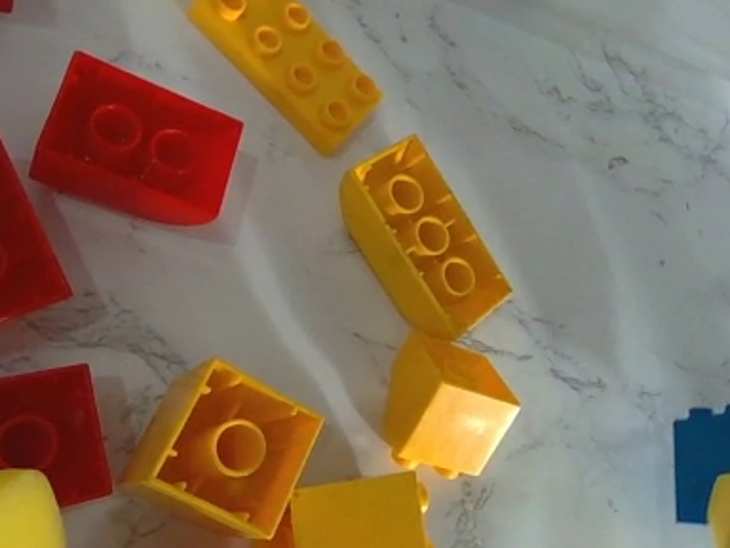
- In relation to the yellow lego seen at column 248, row 14, is the long red lego seen at column 126, row 143 right or left in the image?
- Left
- Moving the yellow lego seen at column 248, row 14 toward the long red lego seen at column 126, row 143: up or down, as seen in the picture?
- Down
